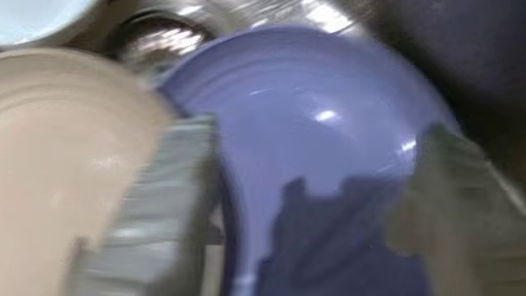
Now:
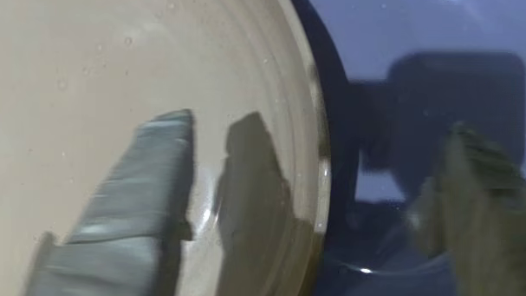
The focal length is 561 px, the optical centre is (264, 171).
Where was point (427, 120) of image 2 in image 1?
[307, 204]
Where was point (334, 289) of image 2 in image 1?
out of view
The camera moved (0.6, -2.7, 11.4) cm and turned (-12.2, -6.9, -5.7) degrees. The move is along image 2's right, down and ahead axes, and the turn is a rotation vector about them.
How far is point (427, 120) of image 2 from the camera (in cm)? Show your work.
Same point in image 1: (307, 204)
Lens distortion: small
With the camera's turn undone = (307, 204) rotated by (12.2, 6.9, 5.7) degrees = (379, 91)
Parallax in x = 379 − 427 = -48 px
Pixels from centre = 379 − 264 = 115 px
Depth = (focal length × move right − pixels from centre × move ahead) / parallax = (561 × 0.6 − 115 × 11.4) / (-48) = (336.6 − 1311) / (-48) = -974.4 / (-48) = 20.3 cm
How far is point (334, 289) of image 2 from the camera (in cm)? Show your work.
Same point in image 1: out of view, so can't triangulate
Depth ≈ 20.9 cm
